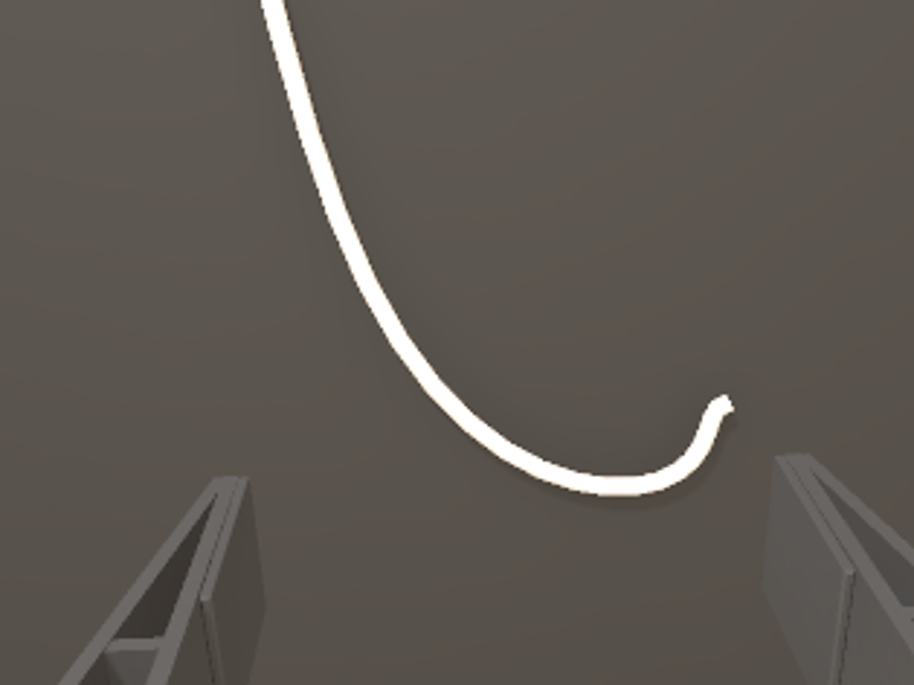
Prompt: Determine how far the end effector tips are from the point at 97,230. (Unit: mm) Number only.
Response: 273

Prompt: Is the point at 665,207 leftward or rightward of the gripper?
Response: right

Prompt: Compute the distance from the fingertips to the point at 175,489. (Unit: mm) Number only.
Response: 293

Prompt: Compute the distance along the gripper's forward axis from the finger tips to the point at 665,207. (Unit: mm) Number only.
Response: 246

